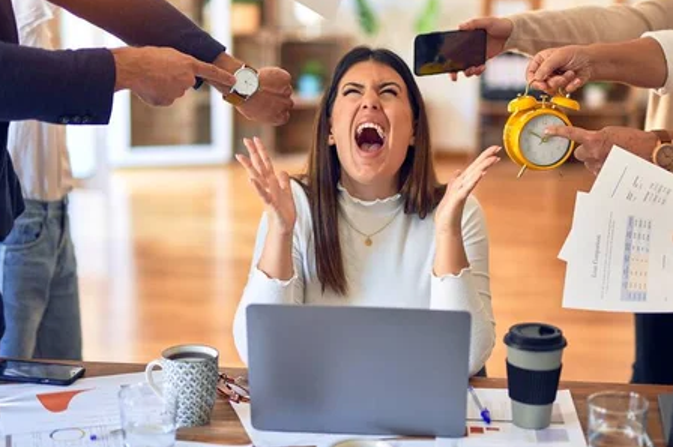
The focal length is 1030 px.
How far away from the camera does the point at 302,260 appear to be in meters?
2.05

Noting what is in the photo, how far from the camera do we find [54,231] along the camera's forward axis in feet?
8.33

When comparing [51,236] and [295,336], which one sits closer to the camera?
[295,336]

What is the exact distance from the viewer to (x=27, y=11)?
2491 millimetres

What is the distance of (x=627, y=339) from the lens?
4256mm

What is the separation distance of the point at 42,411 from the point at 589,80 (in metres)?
1.27

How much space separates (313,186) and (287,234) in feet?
1.10

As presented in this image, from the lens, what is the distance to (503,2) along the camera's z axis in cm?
835

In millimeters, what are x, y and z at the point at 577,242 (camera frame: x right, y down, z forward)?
(379, 30, 1606)

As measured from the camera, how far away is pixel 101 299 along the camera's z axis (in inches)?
185

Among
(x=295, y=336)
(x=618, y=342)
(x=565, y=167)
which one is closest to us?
(x=295, y=336)

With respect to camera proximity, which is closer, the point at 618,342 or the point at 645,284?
the point at 645,284

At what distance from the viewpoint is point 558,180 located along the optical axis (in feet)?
25.2

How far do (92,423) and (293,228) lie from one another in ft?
1.79

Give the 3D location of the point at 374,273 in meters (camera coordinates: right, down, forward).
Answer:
(0.08, 0.10, 2.06)

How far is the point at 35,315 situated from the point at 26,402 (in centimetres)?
87

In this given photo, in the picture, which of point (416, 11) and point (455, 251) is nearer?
point (455, 251)

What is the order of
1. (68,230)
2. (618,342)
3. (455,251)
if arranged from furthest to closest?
(618,342), (68,230), (455,251)

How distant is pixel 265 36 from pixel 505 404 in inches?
274

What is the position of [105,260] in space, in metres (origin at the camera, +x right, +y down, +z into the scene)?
(-1.20, 0.19, 5.35)

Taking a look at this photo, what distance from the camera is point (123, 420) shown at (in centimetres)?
144

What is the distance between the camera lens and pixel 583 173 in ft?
26.3

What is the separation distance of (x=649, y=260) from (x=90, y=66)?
3.08 feet
